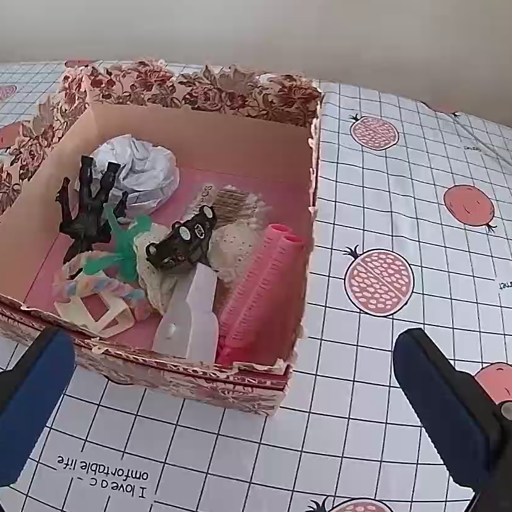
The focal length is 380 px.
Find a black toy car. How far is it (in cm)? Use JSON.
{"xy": [183, 242], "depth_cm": 24.8}
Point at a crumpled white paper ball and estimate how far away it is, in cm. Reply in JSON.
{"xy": [140, 168], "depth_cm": 33.1}
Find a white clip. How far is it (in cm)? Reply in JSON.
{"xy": [193, 316], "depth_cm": 22.6}
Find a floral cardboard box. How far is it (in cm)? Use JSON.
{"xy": [134, 88], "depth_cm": 32.7}
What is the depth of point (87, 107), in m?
0.34
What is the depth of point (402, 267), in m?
0.31
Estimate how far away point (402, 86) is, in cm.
54.4
